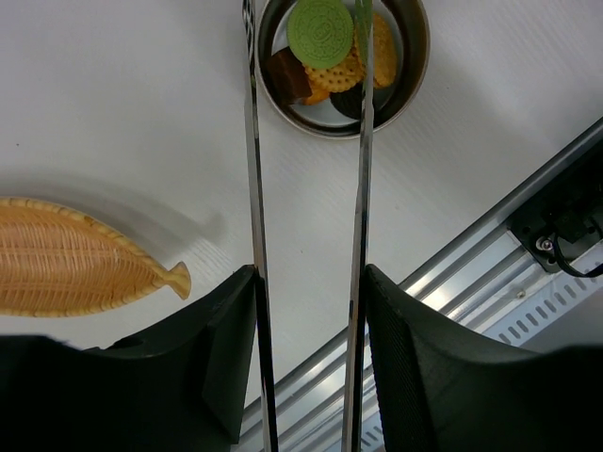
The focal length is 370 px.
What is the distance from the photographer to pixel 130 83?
285 millimetres

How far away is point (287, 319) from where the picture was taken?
35.6cm

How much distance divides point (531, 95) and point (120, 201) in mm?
351

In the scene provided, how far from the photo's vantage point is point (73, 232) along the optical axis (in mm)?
315

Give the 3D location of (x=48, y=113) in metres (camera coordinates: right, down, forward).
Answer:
(-0.207, -0.091, 0.292)

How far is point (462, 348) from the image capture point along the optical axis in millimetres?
67

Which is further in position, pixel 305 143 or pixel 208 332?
pixel 305 143

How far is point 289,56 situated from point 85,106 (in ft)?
0.568

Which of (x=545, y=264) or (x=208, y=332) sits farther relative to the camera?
(x=545, y=264)

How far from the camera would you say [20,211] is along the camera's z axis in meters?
0.294

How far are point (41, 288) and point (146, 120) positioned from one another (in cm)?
18.4

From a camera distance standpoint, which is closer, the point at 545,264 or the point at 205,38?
the point at 205,38

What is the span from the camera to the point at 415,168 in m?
0.308

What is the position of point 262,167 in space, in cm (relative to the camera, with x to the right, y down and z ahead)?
(-3.7, -5.0, 30.7)

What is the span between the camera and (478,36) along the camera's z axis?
0.900 feet

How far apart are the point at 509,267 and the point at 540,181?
0.270 ft

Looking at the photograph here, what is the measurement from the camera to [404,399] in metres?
0.081
